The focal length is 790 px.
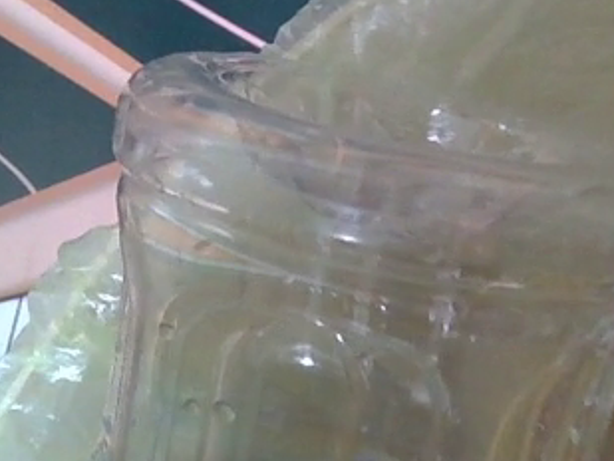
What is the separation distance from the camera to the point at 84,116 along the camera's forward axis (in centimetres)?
45.0

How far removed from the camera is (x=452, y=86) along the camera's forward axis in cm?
11.8

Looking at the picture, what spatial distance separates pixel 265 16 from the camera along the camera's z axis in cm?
36.2

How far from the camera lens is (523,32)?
0.11 m

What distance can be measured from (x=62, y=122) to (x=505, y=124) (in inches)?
14.88

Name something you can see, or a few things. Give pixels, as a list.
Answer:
- clear blue-labelled bottle [366,408]

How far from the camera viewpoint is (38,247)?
0.63m

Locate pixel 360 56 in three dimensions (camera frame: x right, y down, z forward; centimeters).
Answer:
(0.8, -2.5, 11.4)

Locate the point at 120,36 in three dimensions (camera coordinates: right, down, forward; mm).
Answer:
(-91, -94, 384)

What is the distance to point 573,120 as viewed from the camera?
0.13 meters

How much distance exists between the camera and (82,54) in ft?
1.31

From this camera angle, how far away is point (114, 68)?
0.41 metres
